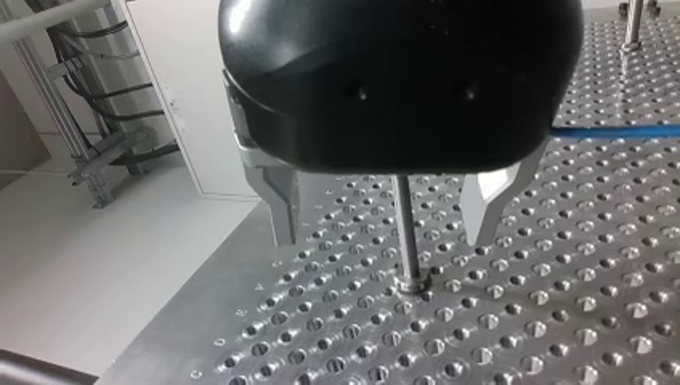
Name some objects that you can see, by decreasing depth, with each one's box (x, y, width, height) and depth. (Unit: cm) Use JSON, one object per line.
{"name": "metal frame", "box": [0, 0, 148, 209], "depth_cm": 182.6}
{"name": "metal post", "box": [0, 0, 114, 209], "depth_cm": 175.9}
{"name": "white cabinet", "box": [119, 0, 138, 199], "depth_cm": 145.9}
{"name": "metal post", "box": [622, 0, 21, 53], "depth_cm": 47.3}
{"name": "metal post", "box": [393, 175, 35, 119], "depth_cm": 24.8}

